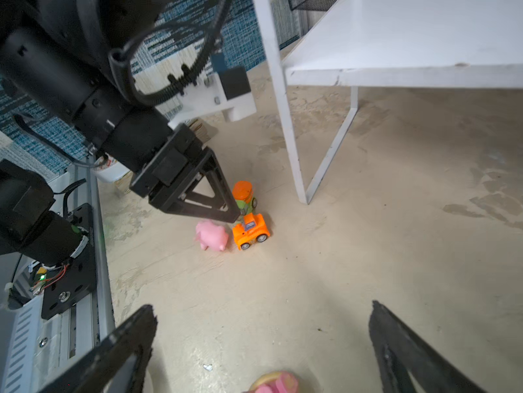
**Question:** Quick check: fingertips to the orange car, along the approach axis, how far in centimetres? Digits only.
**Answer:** 15.5

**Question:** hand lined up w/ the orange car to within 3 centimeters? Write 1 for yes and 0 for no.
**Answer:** 0

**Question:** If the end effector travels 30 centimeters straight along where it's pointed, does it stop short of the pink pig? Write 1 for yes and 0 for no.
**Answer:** 0

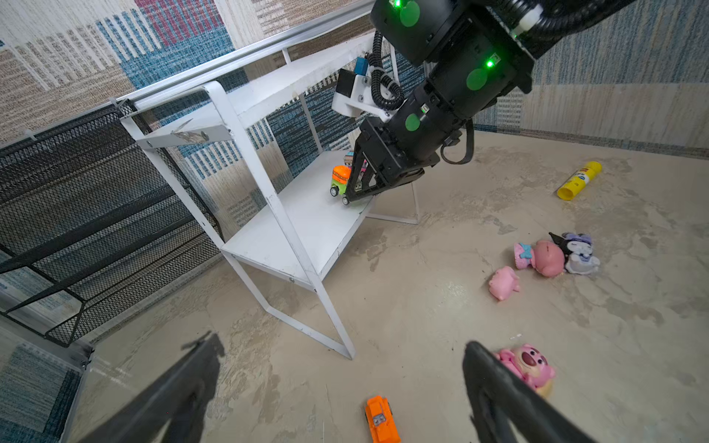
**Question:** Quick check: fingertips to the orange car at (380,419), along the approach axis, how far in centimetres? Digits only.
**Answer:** 9.1

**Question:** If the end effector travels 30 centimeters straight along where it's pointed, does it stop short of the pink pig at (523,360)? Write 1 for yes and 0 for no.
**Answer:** 0

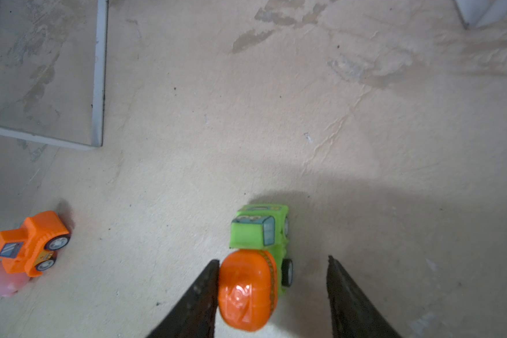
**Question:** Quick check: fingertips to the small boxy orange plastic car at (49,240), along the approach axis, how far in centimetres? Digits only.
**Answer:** 5.4

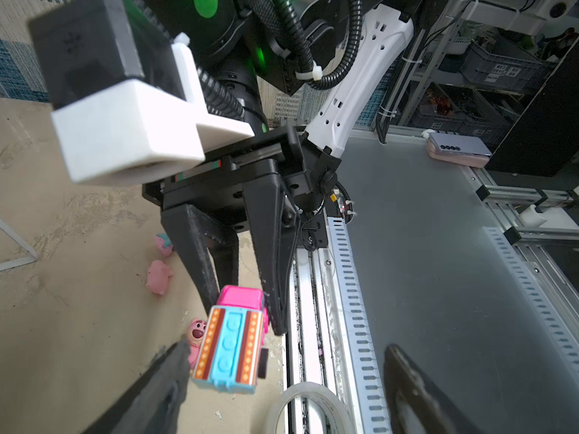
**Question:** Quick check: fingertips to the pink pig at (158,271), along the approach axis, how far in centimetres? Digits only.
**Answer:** 23.9

